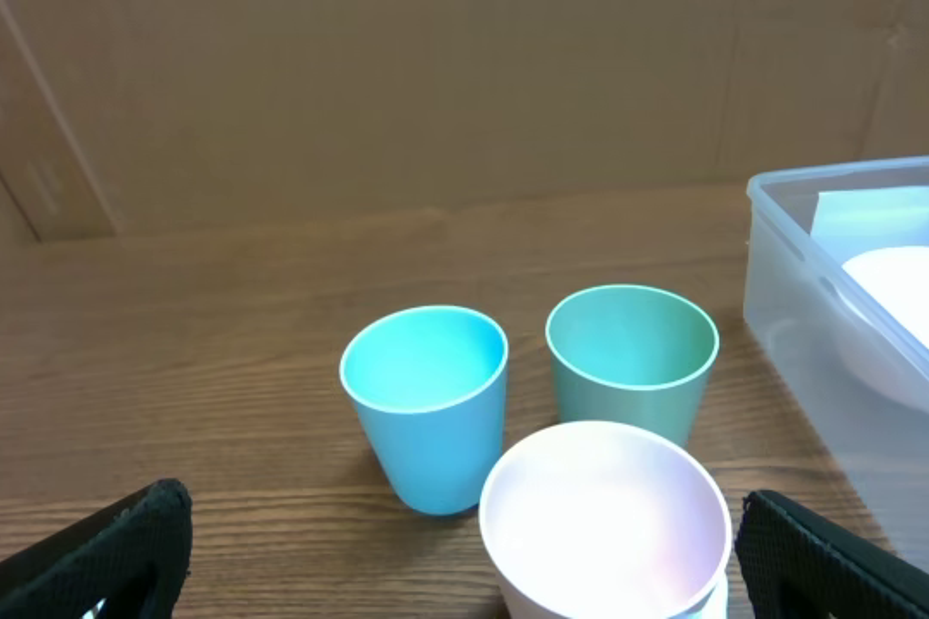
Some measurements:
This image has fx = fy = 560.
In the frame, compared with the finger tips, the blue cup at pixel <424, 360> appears higher.
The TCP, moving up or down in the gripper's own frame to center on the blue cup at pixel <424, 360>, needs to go 0.08 m down.
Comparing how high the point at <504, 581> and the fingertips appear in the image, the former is lower.
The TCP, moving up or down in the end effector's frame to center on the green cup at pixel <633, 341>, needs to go 0.07 m down.
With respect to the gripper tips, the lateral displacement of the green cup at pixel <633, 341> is 0.09 m to the right.
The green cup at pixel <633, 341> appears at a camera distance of 0.29 m.
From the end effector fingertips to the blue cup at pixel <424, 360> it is 0.20 m.
